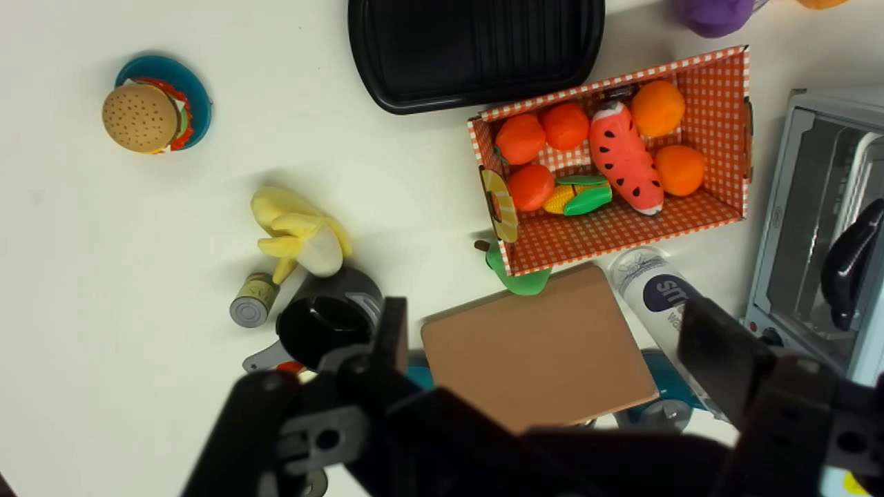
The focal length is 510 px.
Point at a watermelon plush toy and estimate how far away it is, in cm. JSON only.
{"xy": [625, 159], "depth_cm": 54.9}
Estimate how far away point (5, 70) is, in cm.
52.6
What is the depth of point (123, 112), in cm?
49.2
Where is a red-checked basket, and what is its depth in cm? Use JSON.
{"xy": [607, 232], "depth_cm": 56.9}
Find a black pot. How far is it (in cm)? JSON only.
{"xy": [330, 313], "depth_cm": 65.6}
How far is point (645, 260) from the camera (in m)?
0.64
